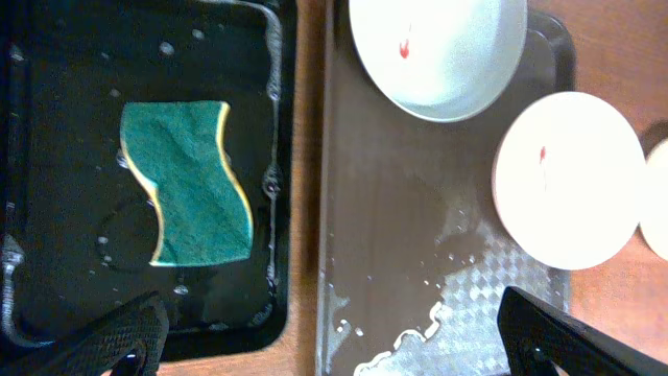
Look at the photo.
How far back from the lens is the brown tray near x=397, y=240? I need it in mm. 318 mm
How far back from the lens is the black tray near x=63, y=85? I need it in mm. 232 mm
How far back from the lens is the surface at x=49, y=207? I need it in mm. 229 mm
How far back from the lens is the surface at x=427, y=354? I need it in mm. 328 mm
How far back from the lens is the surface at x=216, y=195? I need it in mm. 254 mm
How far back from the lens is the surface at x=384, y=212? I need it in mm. 314 mm
